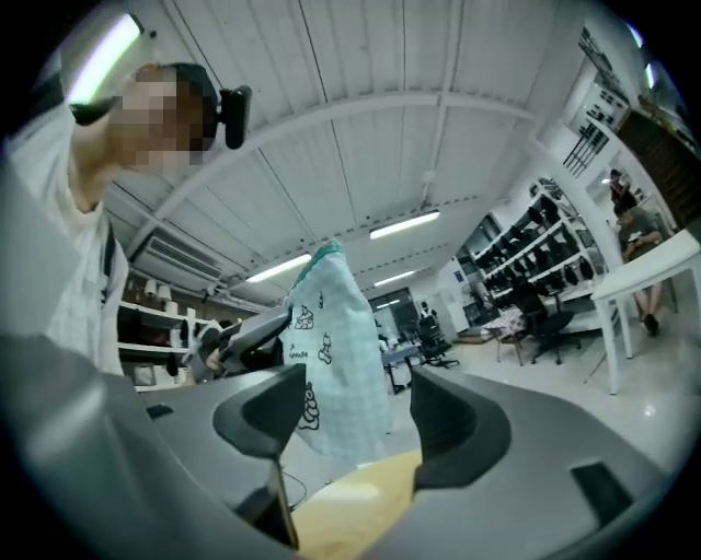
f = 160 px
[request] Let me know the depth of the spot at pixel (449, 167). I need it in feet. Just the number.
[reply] 6
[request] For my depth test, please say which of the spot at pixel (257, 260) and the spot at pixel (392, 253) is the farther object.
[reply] spot at pixel (392, 253)
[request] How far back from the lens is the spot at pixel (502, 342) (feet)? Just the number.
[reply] 6
